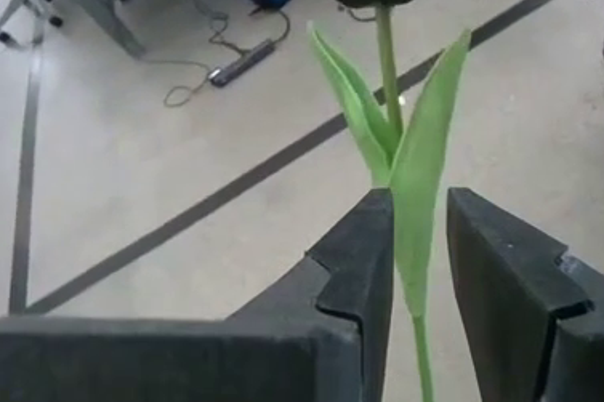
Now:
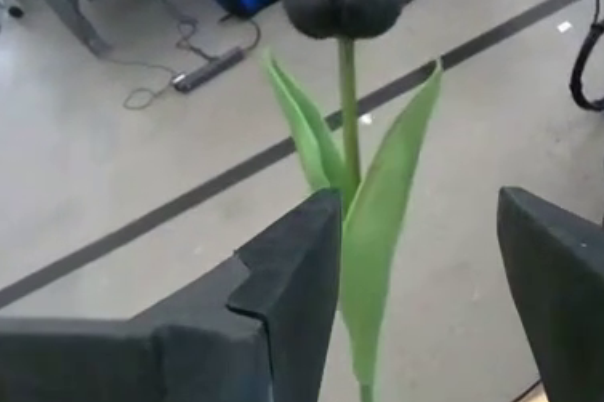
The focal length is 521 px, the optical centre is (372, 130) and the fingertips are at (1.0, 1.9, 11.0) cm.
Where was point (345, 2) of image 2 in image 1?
out of view
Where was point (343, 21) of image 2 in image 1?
out of view
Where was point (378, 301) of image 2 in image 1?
[425, 245]
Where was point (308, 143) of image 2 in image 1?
[354, 106]
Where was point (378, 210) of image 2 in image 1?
[420, 158]
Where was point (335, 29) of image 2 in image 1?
out of view
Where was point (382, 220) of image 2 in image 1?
[423, 167]
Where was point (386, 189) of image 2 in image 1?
[426, 137]
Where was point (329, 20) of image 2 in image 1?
out of view
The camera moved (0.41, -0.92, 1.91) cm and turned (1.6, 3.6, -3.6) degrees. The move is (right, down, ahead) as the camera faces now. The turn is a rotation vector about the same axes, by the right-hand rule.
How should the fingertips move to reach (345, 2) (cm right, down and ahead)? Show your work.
Match in image 1: out of view, so can't triangulate
Depth by eye ≈ 13.0 cm
Right of the camera = (x - centre x) * depth / focal length = (345 - 372) * 13.0 / 521 = -0.7 cm
Down from the camera = (y - centre y) * depth / focal length = (2 - 130) * 13.0 / 521 = -3.2 cm
Offset = (right, down, depth) - fingertips = (-0.7, -3.2, 13.0) - (1.0, 1.9, 11.0) = (-1.7, -5.1, 2.0) cm
Would the fingertips close on that exact spot? no
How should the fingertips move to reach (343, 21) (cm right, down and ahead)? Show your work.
Match in image 1: out of view, so can't triangulate
Depth by eye ≈ 13.3 cm
Right of the camera = (x - centre x) * depth / focal length = (343 - 372) * 13.3 / 521 = -0.7 cm
Down from the camera = (y - centre y) * depth / focal length = (21 - 130) * 13.3 / 521 = -2.8 cm
Offset = (right, down, depth) - fingertips = (-0.7, -2.8, 13.3) - (1.0, 1.9, 11.0) = (-1.7, -4.7, 2.3) cm
Would the fingertips close on that exact spot? no
